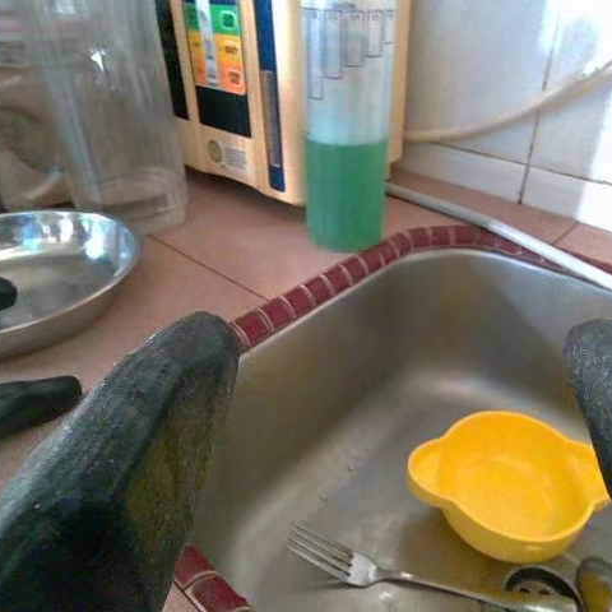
how wide the yellow bowl is? Reply in plain English.
The yellow bowl is roughly 106 millimetres across.

So how far away from us is the yellow bowl in this picture? Reply in plain English.
The z-distance from the camera to the yellow bowl is 376 millimetres.

